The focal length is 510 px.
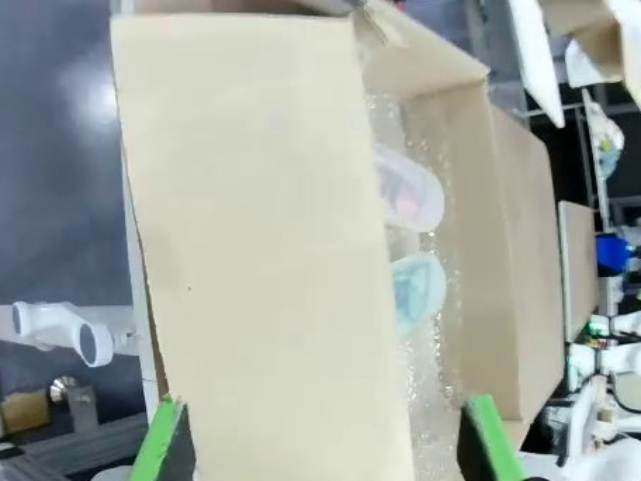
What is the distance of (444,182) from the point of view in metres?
0.520

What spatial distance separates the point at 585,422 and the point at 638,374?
1.602ft

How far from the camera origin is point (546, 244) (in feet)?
3.652

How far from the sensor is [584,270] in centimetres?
240.9

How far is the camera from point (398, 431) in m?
0.273

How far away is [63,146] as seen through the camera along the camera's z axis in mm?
1105

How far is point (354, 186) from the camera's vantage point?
0.261m

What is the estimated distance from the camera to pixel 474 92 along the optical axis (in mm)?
517

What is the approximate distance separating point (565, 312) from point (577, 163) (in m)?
2.709

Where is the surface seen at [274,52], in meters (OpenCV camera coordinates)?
(-0.022, -0.092, 0.237)

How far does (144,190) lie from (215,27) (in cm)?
8.5

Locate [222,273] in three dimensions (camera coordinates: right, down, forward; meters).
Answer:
(-0.043, 0.014, 0.220)

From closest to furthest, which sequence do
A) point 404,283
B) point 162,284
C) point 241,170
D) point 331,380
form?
point 162,284 → point 241,170 → point 331,380 → point 404,283

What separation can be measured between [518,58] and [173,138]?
1234mm

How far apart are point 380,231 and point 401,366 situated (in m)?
0.076

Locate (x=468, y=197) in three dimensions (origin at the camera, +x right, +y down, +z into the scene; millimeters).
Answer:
(154, -45, 513)

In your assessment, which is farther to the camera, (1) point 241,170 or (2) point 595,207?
(2) point 595,207

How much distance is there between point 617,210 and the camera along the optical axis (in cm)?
445.9

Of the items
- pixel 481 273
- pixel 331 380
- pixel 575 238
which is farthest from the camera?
pixel 575 238

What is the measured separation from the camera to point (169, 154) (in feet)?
0.683

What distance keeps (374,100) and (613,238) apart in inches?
107.27

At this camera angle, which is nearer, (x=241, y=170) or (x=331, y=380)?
(x=241, y=170)

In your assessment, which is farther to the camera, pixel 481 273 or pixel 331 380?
pixel 481 273
